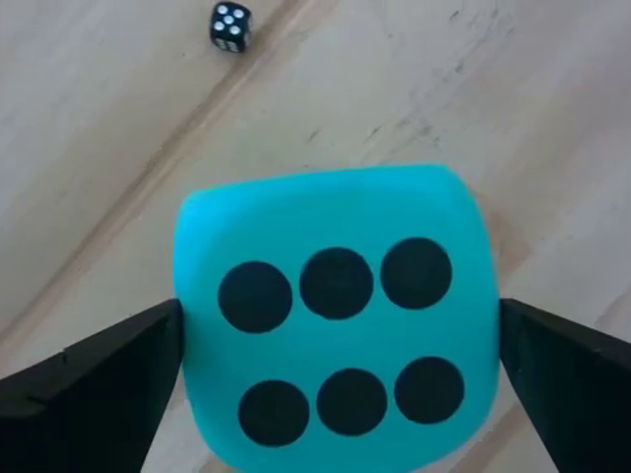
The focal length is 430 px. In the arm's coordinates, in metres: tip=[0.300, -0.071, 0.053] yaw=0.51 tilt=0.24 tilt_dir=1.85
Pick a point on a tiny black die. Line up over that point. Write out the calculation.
Tiny black die: at (230, 25)
Where the gripper would land: (342, 314)
Error right in the picture ≈ -0.033 m
Error up in the picture ≈ 0.091 m
Picture right, in the arm's axes = (cos(yaw), sin(yaw)) = (cos(0.51), sin(0.51)) = (0.873, 0.488)
Picture up, in the arm's axes = (-sin(yaw), cos(yaw)) = (-0.488, 0.873)
Move = error right * picture right + error up * picture up = -0.033 * (0.873, 0.488) + 0.091 * (-0.488, 0.873) = (-0.073, 0.063) m
Goal = tip + move = (0.300, -0.071) + (-0.073, 0.063) = (0.227, -0.008) m
Length of the move = sqrt((-0.073)^2 + 0.063^2) = 0.096 m
Lined up to begin with (within 0.02 m)? 0.096 >= 0.02, so no
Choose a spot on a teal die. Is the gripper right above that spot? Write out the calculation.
Teal die: at (335, 276)
Where the gripper would land: (342, 314)
Error right in the picture ≈ -0.003 m
Error up in the picture ≈ 0.012 m
Picture right, in the arm's axes = (cos(yaw), sin(yaw)) = (cos(0.51), sin(0.51)) = (0.873, 0.488)
Picture up, in the arm's axes = (-sin(yaw), cos(yaw)) = (-0.488, 0.873)
Move = error right * picture right + error up * picture up = -0.003 * (0.873, 0.488) + 0.012 * (-0.488, 0.873) = (-0.008, 0.009) m
Goal = tip + move = (0.300, -0.071) + (-0.008, 0.009) = (0.292, -0.062) m
Length of the move = sqrt((-0.008)^2 + 0.009^2) = 0.012 m
Lined up (within 0.02 m)? 0.012 < 0.02, so yes
